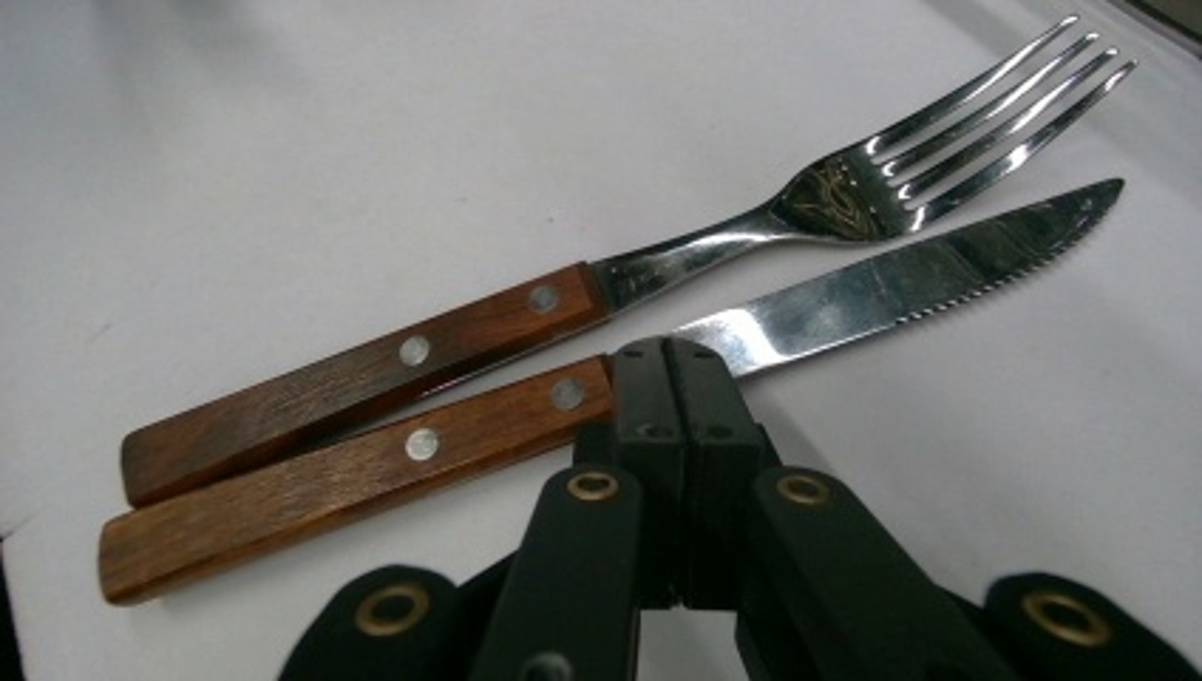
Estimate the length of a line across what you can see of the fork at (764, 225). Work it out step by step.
Physical span ≈ 22.1 cm
Opposite edges: (135, 504), (1133, 62)
Span in the image = sqrt((1133 - 135)^2 + (504 - 62)^2) = 1091 px
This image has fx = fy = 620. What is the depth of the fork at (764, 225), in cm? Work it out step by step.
Depth = focal length * physical span / span in the image = 620 * 22.1 / 1091 = 12.6 cm
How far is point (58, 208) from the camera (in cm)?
16.1
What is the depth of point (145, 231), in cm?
15.3
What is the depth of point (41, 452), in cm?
13.2
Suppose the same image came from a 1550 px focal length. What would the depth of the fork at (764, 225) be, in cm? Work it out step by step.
Depth = focal length * physical span / span in the image = 1550 * 22.1 / 1091 = 31.4 cm
